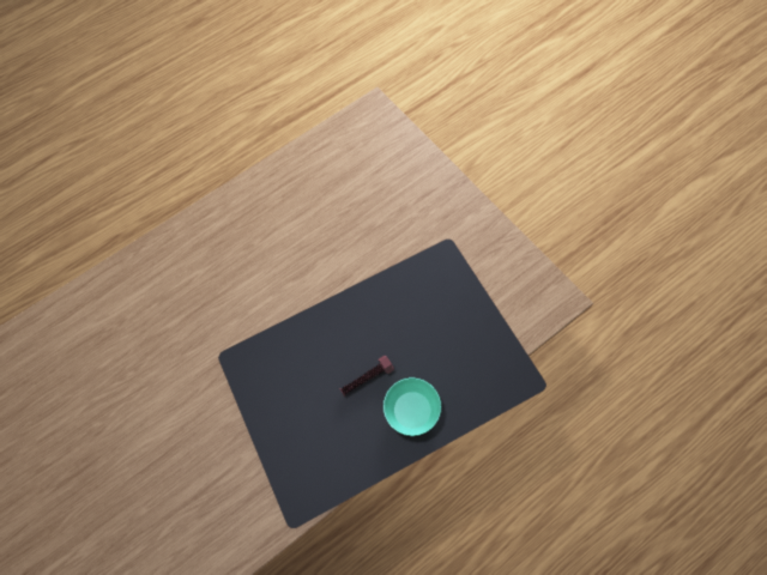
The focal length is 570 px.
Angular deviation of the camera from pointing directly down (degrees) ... 23
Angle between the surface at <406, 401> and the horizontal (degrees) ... 1
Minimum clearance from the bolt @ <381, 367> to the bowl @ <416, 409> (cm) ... 3.8
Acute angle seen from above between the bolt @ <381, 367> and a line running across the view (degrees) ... 32
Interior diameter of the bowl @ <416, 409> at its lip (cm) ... 10.5
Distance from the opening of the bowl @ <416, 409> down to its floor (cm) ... 4.1
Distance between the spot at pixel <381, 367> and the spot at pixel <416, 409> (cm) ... 10.6
